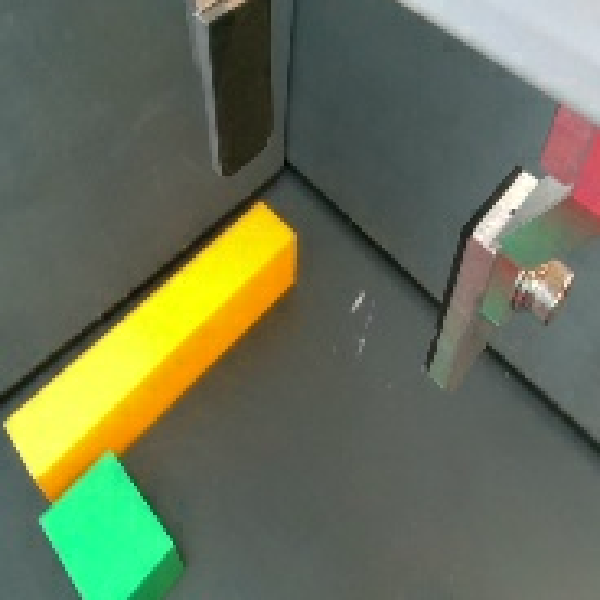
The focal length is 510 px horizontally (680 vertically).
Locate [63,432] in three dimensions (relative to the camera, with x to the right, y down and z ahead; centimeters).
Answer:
(-13.3, 5.6, 28.4)

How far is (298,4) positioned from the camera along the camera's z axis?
16.63 inches

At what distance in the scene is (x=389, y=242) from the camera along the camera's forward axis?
0.40 m

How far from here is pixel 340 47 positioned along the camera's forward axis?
401 mm

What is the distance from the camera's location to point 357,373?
1.143ft

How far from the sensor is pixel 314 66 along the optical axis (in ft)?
1.38

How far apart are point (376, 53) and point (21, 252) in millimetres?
269

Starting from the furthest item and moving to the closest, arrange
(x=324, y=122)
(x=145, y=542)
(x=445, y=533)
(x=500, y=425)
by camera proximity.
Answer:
(x=324, y=122), (x=500, y=425), (x=445, y=533), (x=145, y=542)

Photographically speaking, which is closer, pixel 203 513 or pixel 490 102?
pixel 203 513

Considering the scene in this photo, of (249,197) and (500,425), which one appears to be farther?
(249,197)

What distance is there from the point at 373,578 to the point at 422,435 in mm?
78

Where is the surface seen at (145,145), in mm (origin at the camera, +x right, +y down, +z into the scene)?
(-114, -85, 381)

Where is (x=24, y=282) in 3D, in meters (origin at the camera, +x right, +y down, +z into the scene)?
(-0.182, -0.009, 0.338)

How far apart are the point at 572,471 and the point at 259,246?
0.756 ft

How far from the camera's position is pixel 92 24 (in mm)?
359

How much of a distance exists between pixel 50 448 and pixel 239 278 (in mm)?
137

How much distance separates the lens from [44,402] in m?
0.29

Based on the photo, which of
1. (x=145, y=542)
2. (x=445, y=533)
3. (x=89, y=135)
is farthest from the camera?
(x=89, y=135)

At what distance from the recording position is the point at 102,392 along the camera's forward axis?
0.30m

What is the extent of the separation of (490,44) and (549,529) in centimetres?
28.8

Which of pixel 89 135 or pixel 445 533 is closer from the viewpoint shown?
pixel 445 533

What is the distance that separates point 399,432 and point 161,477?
0.496 feet

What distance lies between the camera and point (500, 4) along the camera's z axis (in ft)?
0.21
